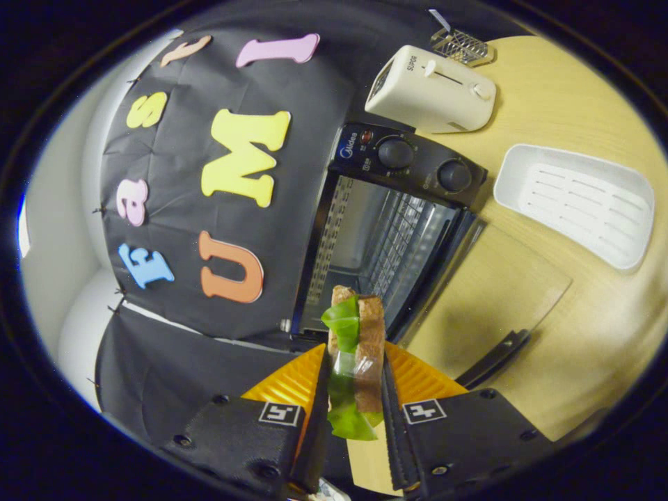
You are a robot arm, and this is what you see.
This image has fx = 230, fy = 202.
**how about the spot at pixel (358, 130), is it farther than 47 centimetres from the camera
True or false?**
false

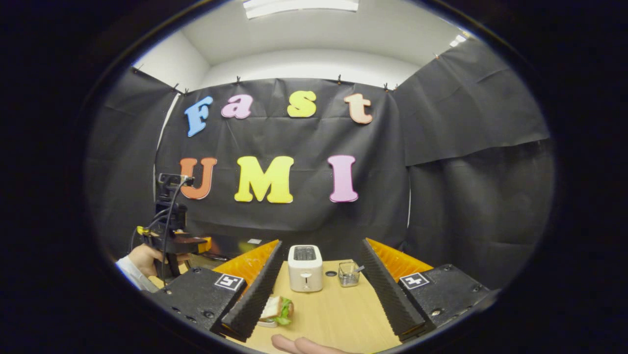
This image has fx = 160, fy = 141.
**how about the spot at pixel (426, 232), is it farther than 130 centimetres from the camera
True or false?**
false

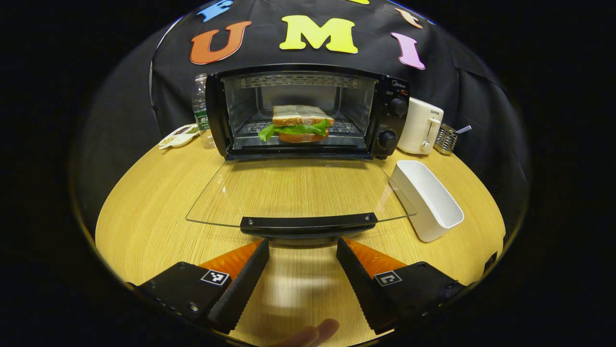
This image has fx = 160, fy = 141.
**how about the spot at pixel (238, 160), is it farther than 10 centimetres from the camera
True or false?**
true

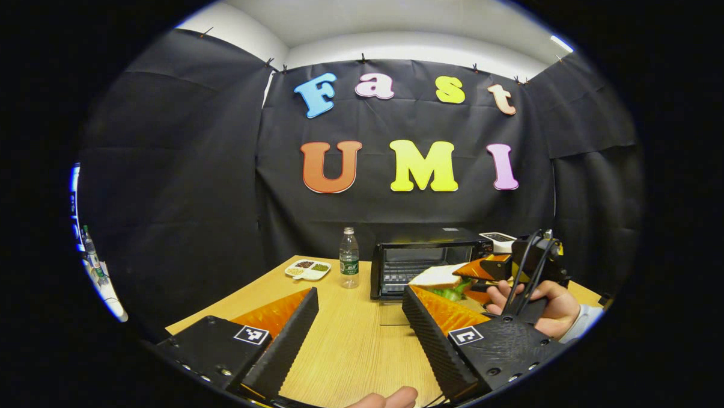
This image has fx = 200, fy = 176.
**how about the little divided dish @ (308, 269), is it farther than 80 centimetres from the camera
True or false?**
false

